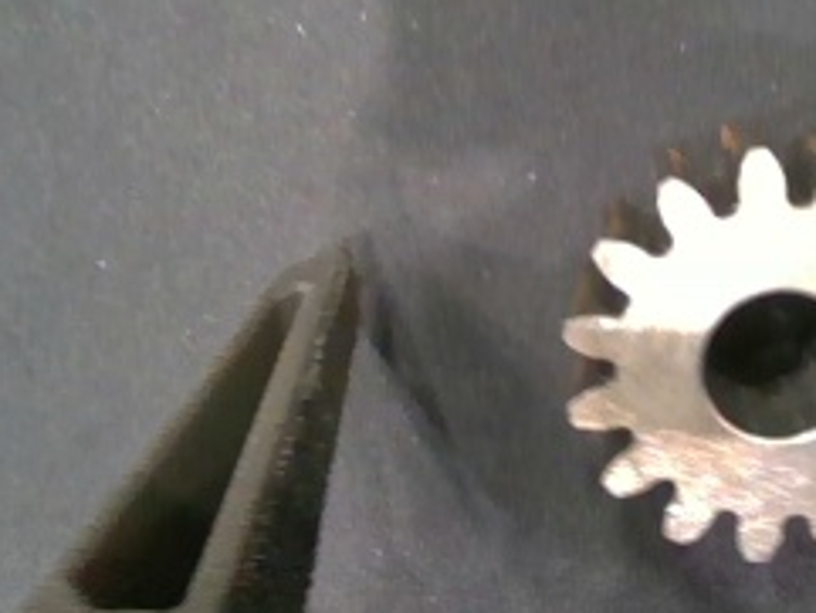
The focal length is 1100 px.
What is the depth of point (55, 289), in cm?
13.4
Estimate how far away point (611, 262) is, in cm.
11.5
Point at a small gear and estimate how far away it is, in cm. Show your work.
Position in the image: (783, 357)
Edge pixels: (766, 149), (796, 517)
Apparent size = √((796 − 766)² + (517 − 149)²) = 369 px
Real size ≈ 4.0 cm
Distance from the camera = focal length × real size / apparent size = 1100 × 4.0 / 369 = 11.9 cm
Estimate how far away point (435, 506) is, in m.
0.140
